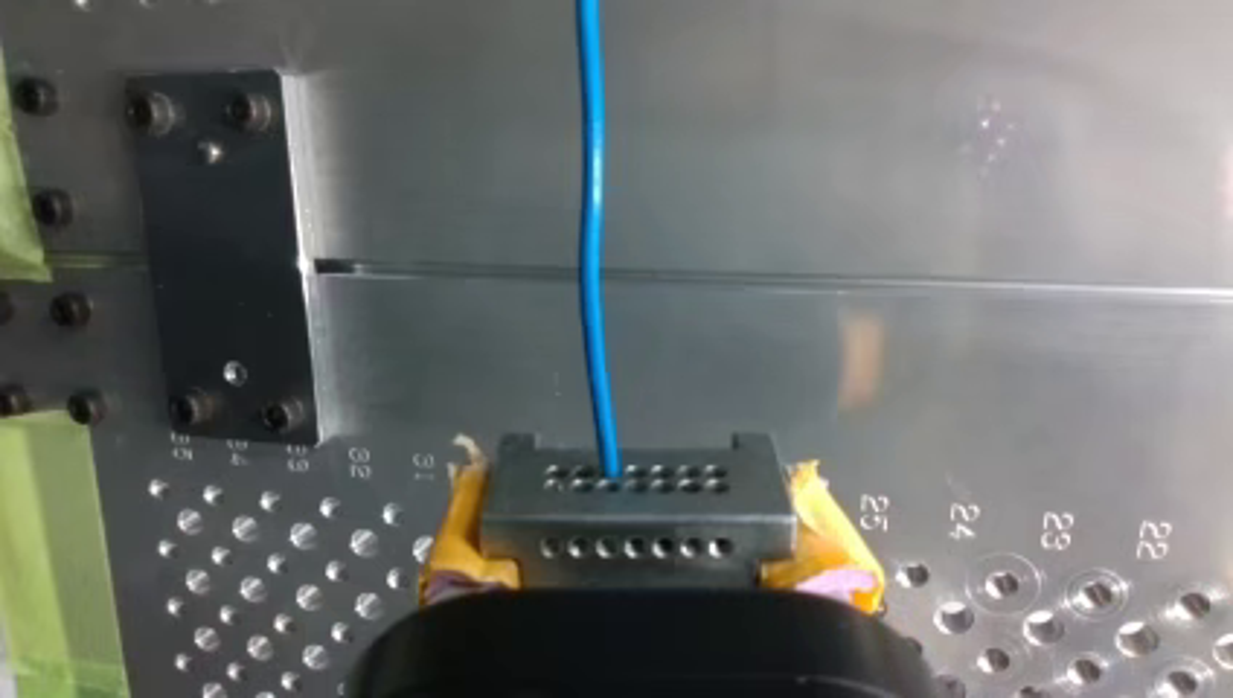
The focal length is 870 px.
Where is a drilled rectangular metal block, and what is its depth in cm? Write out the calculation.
Pixel: (679, 524)
Edges: (484, 510), (792, 510)
Apparent size = 792 - 484 = 308 px
Real size ~ 4.0 cm
Depth = focal length * real size / apparent size = 870 * 4.0 / 308 = 11.3 cm
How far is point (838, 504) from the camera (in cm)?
21.3
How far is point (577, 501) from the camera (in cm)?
11.4
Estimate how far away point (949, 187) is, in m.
0.189
